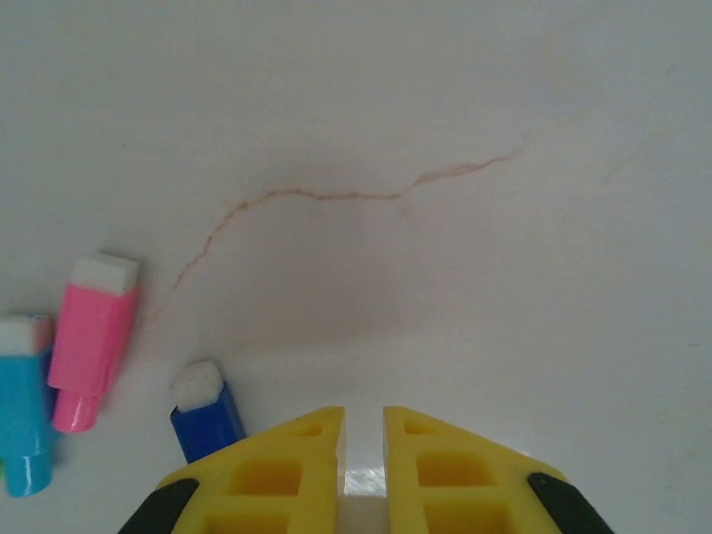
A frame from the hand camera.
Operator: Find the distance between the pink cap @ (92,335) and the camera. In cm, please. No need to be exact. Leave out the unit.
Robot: 10
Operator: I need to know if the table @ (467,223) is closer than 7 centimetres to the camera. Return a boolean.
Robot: False
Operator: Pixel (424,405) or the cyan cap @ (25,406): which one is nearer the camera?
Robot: cyan cap @ (25,406)
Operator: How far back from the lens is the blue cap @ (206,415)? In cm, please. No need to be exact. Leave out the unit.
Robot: 10
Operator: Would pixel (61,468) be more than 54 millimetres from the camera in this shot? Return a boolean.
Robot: True
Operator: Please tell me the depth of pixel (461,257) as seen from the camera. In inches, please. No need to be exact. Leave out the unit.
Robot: 5
